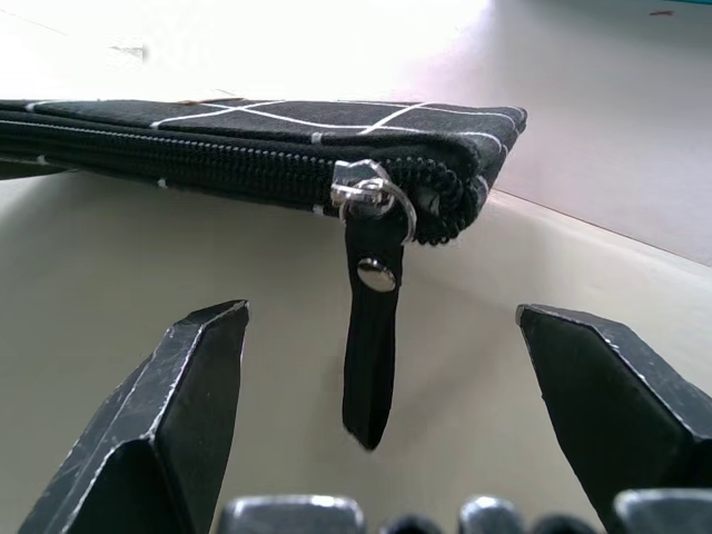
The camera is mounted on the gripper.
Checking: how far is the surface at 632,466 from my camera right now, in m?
0.066 m
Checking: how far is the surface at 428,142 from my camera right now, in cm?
7.6 cm
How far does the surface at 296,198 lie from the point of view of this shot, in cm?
8.1 cm
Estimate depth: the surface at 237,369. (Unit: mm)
93 mm
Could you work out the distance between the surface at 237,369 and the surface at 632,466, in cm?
7.3 cm
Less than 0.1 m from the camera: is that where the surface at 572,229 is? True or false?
false
